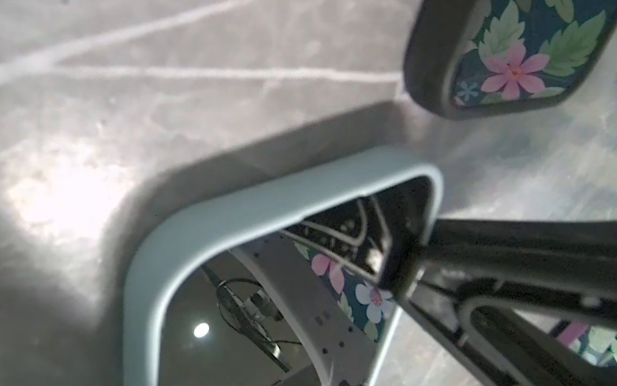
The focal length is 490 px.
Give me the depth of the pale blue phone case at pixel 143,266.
7.8 cm
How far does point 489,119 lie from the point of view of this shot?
15.8 cm
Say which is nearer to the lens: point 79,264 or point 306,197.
Point 79,264
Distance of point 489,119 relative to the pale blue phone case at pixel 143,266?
11.3 cm
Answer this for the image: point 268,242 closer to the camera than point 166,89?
No
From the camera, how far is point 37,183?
5.9 cm
